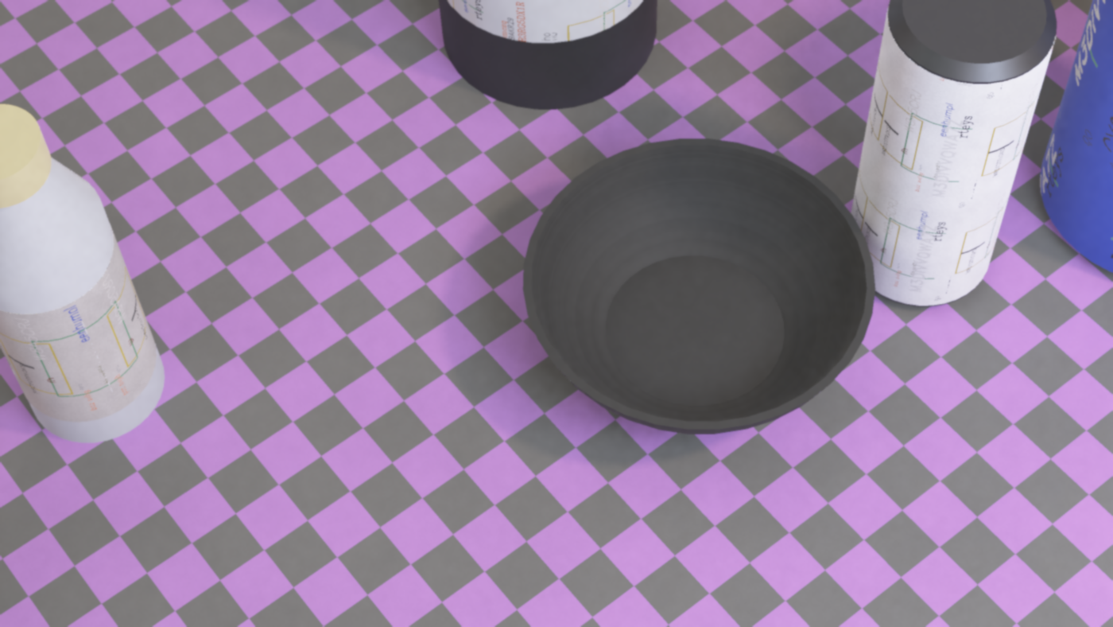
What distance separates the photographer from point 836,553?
63.8cm

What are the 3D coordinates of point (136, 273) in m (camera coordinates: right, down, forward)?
(-0.158, -0.015, 0.709)

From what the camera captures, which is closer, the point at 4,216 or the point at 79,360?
the point at 4,216

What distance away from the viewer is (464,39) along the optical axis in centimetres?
73.3

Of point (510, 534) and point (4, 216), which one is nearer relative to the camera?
point (4, 216)

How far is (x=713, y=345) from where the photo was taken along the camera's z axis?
2.232 feet

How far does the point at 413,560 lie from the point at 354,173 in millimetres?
168

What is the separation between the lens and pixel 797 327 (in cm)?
68.0

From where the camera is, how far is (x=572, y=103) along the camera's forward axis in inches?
29.35

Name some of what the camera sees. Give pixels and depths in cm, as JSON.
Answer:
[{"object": "bowl", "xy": [699, 285], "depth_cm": 69.5}]

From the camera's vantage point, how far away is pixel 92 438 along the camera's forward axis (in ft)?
2.188

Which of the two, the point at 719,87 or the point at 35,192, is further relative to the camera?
the point at 719,87

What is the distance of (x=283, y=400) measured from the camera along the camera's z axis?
0.677m

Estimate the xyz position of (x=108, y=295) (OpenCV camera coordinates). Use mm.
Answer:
(-146, -6, 615)

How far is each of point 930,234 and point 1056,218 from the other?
0.076 m

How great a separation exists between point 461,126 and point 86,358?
18.9 cm

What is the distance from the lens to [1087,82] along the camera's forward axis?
64.5cm

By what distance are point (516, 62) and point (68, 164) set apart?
0.180 meters
